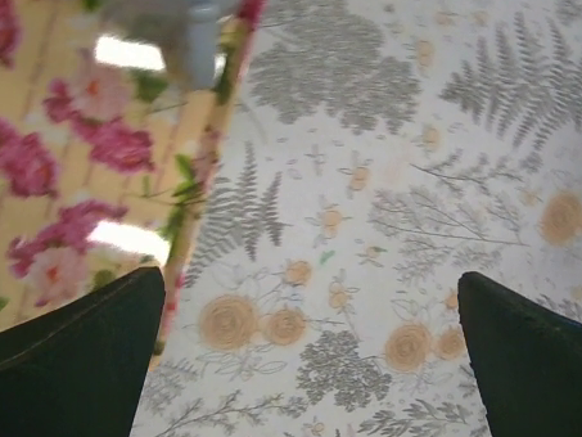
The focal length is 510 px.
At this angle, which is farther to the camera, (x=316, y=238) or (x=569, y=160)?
(x=569, y=160)

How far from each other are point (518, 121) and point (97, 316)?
14.15 inches

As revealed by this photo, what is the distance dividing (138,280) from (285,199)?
0.203 metres

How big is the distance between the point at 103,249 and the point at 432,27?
0.842 ft

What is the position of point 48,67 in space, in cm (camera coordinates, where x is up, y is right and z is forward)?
(7.9, -12.7, 26.7)

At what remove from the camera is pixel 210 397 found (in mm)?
344

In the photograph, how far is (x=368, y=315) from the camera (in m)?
0.372

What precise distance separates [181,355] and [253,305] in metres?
0.056

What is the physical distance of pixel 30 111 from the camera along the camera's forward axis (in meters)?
0.269

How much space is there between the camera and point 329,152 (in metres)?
0.334

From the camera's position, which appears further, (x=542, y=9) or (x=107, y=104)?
(x=542, y=9)

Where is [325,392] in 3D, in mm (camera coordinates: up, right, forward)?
(-130, 26, 374)

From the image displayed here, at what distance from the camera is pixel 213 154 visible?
11.60 inches

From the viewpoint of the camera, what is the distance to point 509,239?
40.1 cm

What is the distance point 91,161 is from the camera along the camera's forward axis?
284 millimetres

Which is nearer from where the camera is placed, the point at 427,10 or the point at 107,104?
the point at 107,104

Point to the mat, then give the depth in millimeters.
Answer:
[30,166], 275 millimeters

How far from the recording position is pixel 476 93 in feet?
1.184
